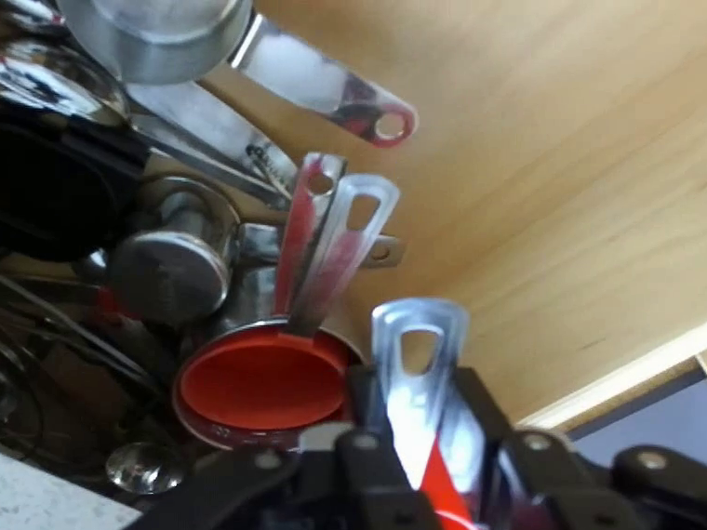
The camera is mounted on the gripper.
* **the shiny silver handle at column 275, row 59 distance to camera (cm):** 20.3
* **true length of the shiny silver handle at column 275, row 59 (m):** 0.060
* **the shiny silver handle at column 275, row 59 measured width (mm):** 16
